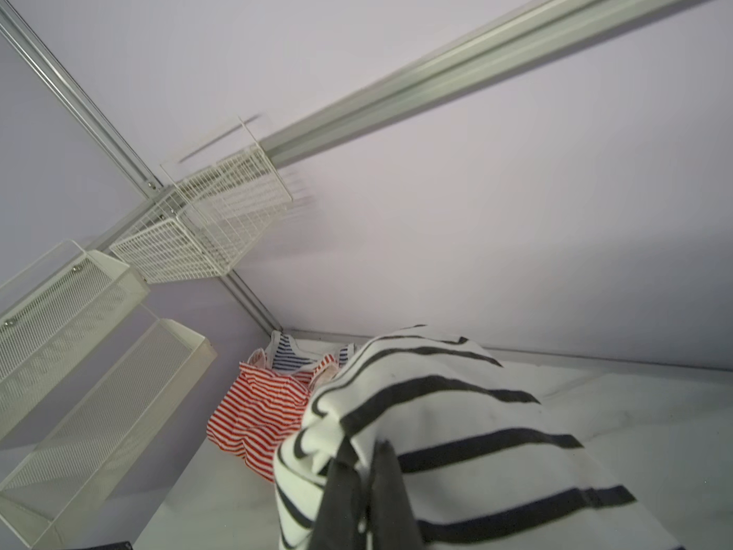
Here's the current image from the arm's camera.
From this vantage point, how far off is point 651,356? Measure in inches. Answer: Around 17.4in.
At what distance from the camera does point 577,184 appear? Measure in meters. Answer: It's 0.349m away.
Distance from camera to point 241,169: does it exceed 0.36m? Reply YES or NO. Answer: YES.
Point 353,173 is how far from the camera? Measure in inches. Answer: Roughly 18.4in.
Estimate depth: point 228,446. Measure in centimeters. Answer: Looks like 62.4cm.
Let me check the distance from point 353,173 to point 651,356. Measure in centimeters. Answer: Somewhere around 42.8cm.
